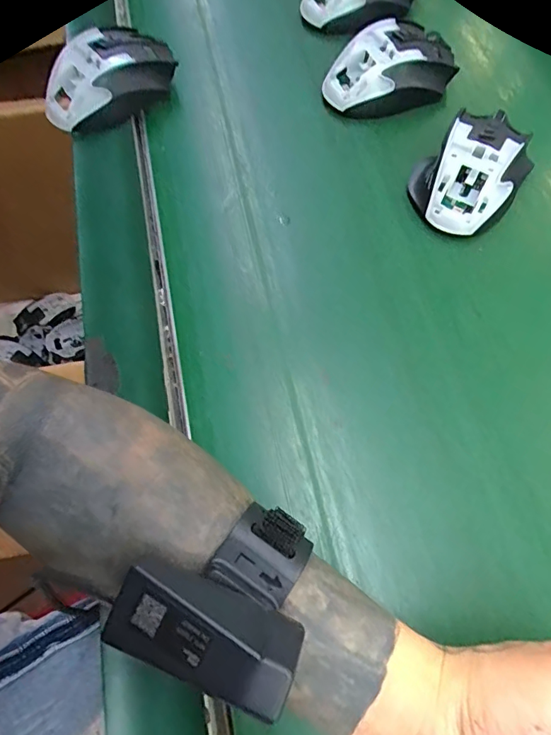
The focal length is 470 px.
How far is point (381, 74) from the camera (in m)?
0.385
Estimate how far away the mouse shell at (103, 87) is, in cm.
39.7
